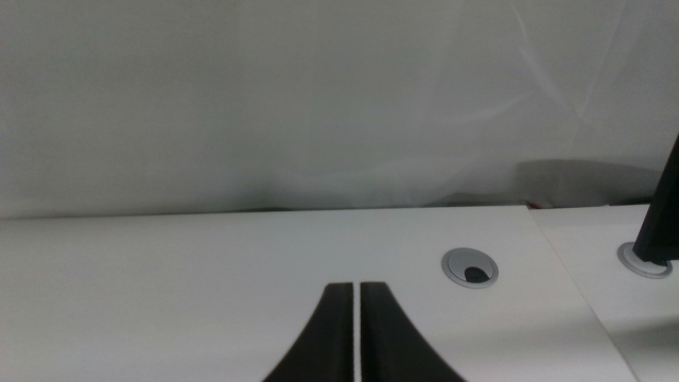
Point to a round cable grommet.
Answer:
(472, 268)

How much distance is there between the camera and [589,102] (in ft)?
1.947

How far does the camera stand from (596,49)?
1.805 ft

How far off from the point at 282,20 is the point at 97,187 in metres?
0.272

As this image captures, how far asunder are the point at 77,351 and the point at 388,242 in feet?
1.014

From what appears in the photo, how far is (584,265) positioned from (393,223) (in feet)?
0.706

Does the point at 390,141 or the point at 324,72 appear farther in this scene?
the point at 390,141

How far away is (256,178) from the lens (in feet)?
1.845

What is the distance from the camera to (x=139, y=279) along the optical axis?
1.507 ft

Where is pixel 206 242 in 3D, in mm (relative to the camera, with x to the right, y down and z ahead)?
(-140, 55, 505)

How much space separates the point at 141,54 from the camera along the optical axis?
45.1cm

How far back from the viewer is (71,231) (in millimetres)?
506

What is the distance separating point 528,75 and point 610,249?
22.4 centimetres

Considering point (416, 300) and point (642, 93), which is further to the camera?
point (642, 93)

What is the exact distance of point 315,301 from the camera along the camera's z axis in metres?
0.455

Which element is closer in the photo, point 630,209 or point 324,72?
point 324,72

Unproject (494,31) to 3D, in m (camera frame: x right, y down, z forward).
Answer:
(0.164, -0.168, 0.510)

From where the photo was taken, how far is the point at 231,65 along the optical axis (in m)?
0.473
